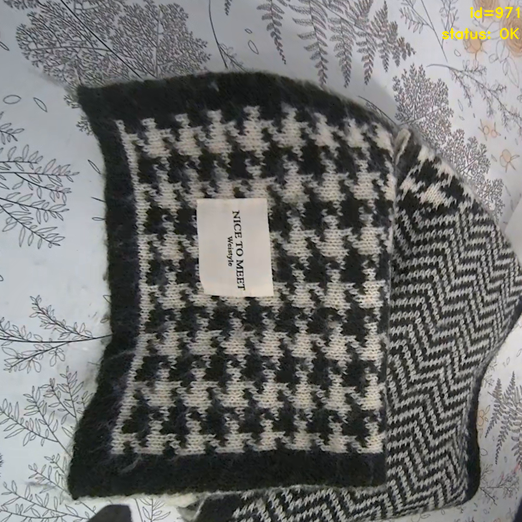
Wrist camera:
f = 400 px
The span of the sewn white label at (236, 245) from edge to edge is 4.1 cm.
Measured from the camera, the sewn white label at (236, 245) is 21.2 cm away.
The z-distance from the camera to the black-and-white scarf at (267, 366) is 21.4 cm.
